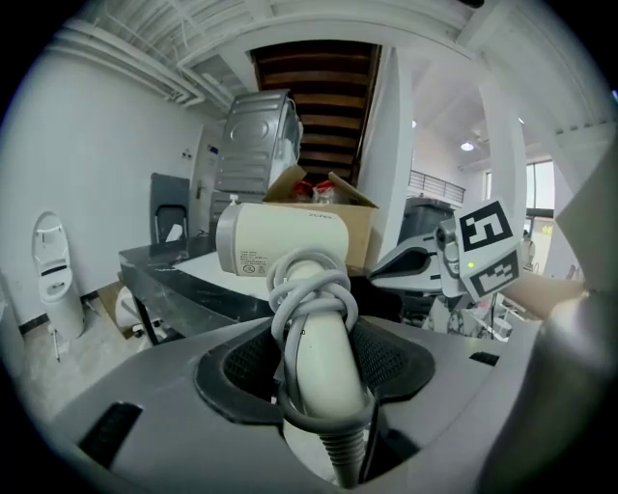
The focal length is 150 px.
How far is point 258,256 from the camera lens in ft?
0.351

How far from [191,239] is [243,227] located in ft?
2.841

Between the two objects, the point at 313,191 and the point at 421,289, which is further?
the point at 313,191

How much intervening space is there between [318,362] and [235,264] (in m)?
0.091

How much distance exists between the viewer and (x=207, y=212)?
2317mm

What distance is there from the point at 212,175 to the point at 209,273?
111.81 inches

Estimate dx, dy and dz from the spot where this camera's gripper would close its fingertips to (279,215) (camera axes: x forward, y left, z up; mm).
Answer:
(1, 34, 77)

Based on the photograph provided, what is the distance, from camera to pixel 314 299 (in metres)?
0.084

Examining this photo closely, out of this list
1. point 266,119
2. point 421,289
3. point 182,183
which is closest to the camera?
point 421,289

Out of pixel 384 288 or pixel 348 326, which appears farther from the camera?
pixel 384 288

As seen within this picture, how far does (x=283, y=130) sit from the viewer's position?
88.7 cm

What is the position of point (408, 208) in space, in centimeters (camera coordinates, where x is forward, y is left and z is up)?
(95.6, -71.0, 27.7)

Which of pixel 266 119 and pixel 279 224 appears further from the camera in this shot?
pixel 266 119

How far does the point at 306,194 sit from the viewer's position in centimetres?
101.5

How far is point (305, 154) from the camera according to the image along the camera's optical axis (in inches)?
81.33

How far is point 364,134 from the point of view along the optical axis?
165.8 centimetres

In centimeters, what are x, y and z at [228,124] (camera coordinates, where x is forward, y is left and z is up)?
(85.1, 66.4, 95.1)

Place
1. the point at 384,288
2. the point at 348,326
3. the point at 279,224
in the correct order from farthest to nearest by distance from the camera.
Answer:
1. the point at 384,288
2. the point at 279,224
3. the point at 348,326

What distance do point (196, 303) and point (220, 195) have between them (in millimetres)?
1006

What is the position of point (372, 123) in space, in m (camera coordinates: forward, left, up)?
(1.559, -0.801, 1.679)

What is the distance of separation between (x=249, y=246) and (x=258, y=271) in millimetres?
22

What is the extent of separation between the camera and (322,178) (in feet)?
7.853

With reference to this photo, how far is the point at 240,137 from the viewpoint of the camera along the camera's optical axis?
2.841 feet

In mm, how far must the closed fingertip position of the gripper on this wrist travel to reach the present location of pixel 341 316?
26

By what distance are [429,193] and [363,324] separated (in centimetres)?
455.6

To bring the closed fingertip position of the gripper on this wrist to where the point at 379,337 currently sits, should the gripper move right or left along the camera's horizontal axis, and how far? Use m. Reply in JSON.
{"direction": "right", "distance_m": 0.025}

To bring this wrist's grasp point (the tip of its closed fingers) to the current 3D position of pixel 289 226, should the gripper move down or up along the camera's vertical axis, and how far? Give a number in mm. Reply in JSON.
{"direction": "up", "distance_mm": 69}
